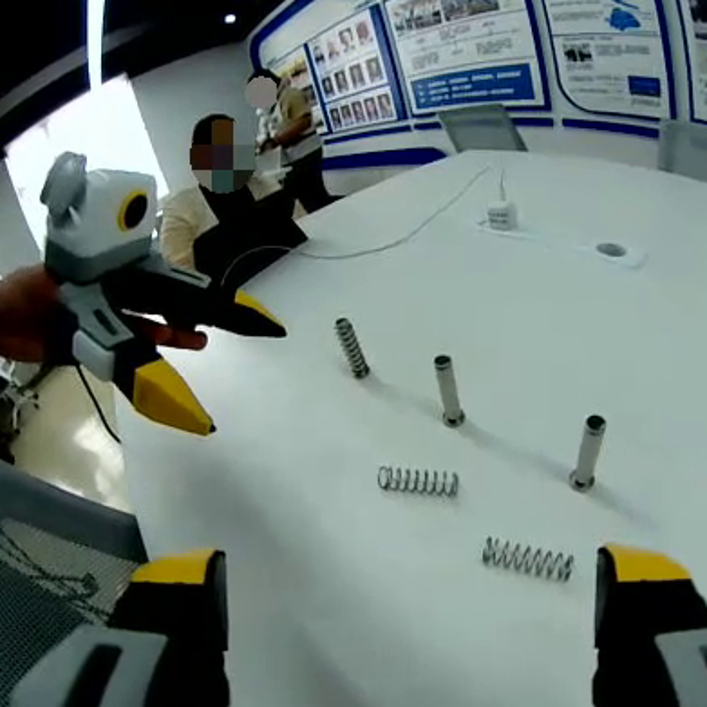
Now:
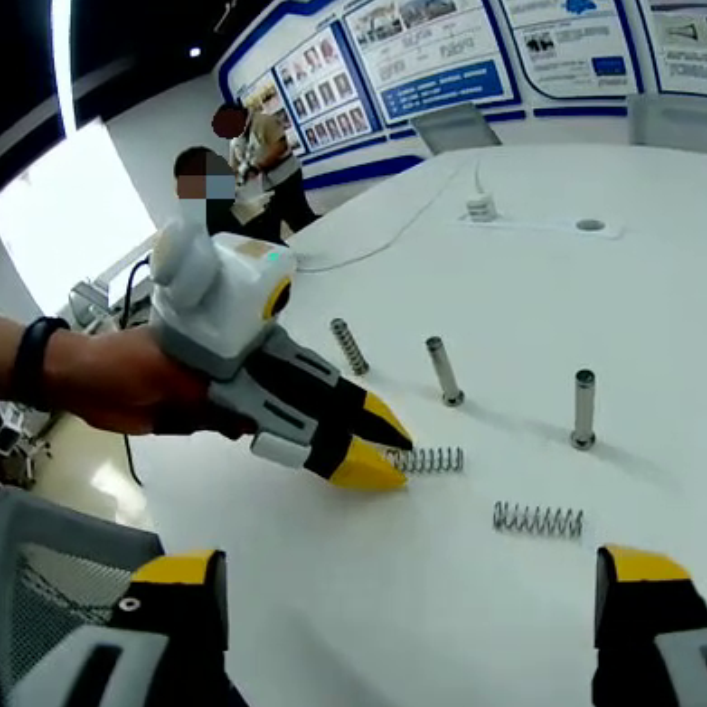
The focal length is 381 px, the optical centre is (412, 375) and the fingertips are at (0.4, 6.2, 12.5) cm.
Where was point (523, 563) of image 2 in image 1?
[508, 601]
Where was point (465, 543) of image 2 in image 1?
[453, 574]
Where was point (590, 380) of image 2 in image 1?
[601, 428]
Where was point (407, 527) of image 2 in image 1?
[396, 549]
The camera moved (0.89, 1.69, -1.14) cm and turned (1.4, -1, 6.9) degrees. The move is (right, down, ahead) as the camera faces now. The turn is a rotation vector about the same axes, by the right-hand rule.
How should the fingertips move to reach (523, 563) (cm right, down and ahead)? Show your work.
Same point in image 1: (508, 601)
Lens distortion: too large to triangulate
Estimated depth ≈ 18.1 cm
Right of the camera ≈ 6.0 cm
Down from the camera ≈ 10.1 cm
From the fingertips = (right, down, depth) - fingertips = (6.0, 10.1, 18.1) - (0.4, 6.2, 12.5) = (5.6, 3.9, 5.6) cm
Between the fingers? no
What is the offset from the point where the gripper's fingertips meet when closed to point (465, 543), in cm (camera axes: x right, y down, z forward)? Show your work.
Same point in image 1: (453, 574)
Lens distortion: too large to triangulate
Estimated depth ≈ 20.1 cm
Right of the camera ≈ 3.0 cm
Down from the camera ≈ 9.6 cm
From the fingertips = (right, down, depth) - fingertips = (3.0, 9.6, 20.1) - (0.4, 6.2, 12.5) = (2.6, 3.4, 7.6) cm
Between the fingers? no
